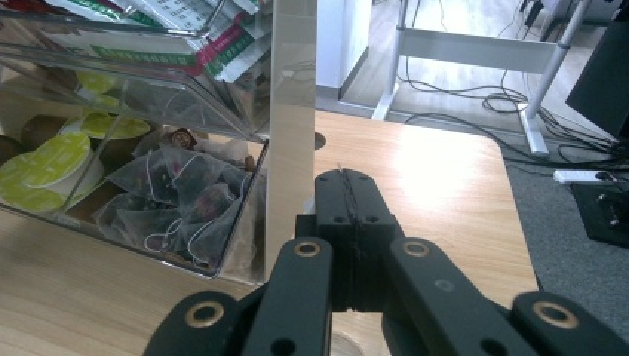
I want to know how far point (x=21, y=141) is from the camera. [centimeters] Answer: 28.9
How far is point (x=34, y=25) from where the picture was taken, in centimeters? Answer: 16.7
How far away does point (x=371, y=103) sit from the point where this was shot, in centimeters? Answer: 182.3
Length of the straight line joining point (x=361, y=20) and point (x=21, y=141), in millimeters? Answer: 2072
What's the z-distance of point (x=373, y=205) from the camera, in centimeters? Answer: 9.0
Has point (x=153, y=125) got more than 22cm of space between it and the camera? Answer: yes
